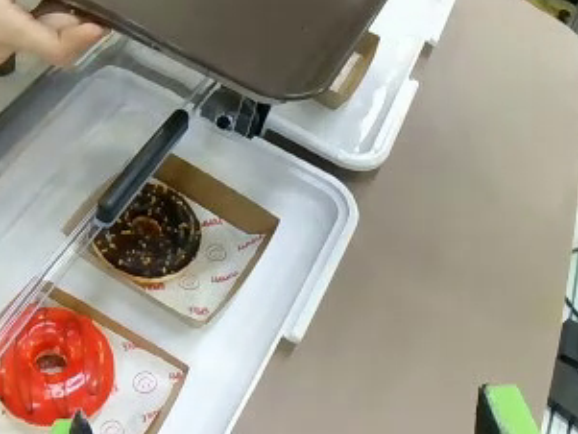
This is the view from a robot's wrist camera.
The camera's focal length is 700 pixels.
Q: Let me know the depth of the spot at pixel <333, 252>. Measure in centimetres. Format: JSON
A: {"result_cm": 61.6}
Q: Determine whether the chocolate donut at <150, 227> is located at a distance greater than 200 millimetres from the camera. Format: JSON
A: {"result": true}
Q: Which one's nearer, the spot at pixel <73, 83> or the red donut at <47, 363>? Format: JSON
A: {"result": "red donut at <47, 363>"}
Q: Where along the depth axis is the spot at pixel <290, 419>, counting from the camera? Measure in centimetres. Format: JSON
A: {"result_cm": 53.7}
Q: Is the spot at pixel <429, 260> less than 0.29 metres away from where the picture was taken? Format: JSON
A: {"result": false}
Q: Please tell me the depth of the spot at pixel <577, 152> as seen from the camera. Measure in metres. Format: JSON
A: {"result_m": 0.867}
